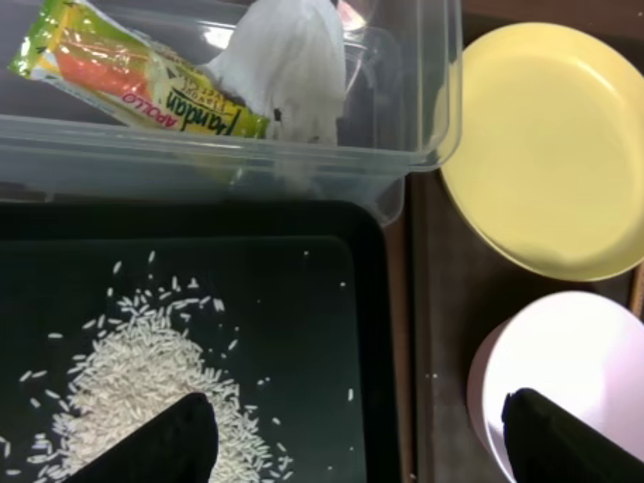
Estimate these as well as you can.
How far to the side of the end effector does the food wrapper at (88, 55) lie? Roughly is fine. 6 in to the left or so.
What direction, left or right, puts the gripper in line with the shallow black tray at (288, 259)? I'm going with left.
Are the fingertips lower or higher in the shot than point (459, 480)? In the shot, the fingertips appear higher than point (459, 480).
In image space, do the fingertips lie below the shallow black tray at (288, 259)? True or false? True.
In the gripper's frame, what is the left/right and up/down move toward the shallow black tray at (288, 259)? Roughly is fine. You'd move 2 in to the left and 2 in down.
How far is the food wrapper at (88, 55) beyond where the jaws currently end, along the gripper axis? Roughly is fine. Roughly 8 in.
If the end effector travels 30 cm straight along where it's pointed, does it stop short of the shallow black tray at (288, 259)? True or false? False.
